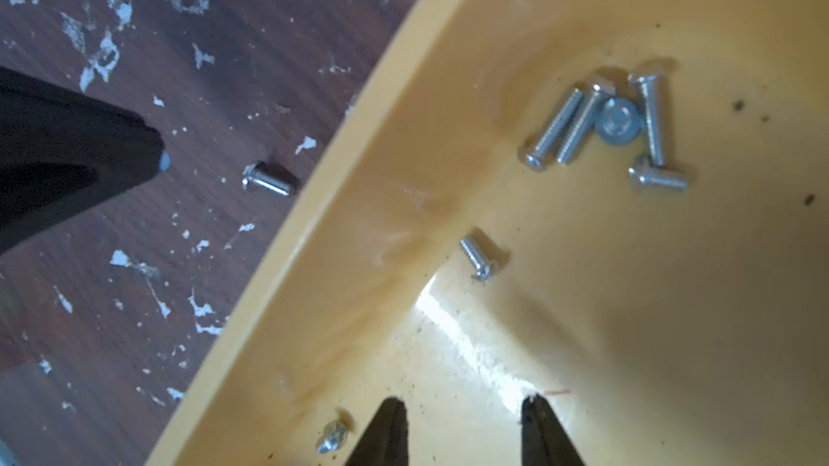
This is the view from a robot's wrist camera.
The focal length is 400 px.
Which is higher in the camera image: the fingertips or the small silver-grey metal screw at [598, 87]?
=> the small silver-grey metal screw at [598, 87]
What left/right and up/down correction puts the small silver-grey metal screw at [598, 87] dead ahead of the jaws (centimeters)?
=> 3.7 cm to the right, then 6.5 cm up
